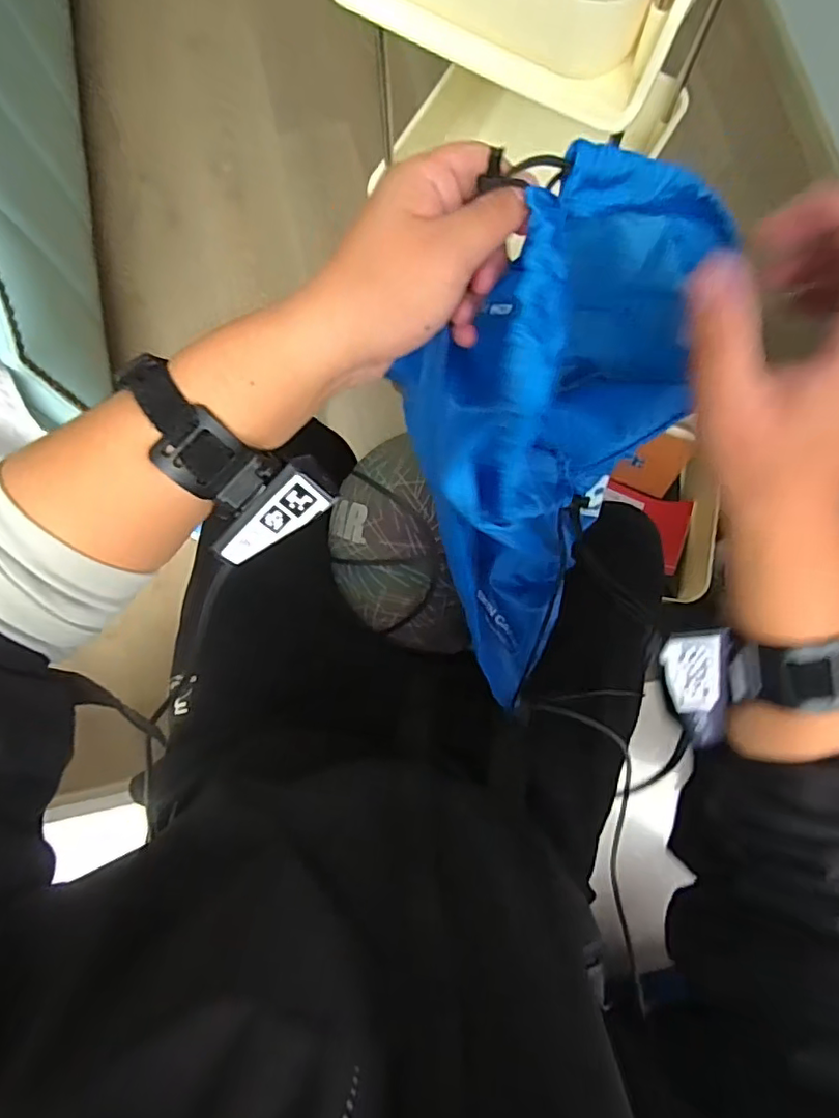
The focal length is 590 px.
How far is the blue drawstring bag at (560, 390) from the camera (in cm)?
39.0
